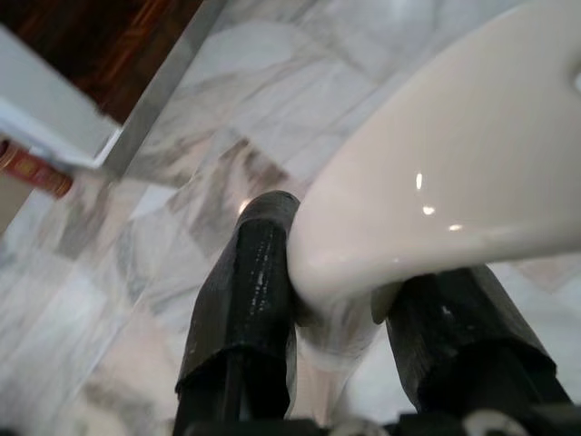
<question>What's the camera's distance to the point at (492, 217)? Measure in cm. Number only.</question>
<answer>7</answer>
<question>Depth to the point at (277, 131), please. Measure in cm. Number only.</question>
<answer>102</answer>
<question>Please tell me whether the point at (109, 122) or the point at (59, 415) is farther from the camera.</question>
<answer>point at (109, 122)</answer>
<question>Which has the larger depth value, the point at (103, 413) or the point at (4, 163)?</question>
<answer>point at (4, 163)</answer>
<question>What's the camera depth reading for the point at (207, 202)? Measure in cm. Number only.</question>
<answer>101</answer>
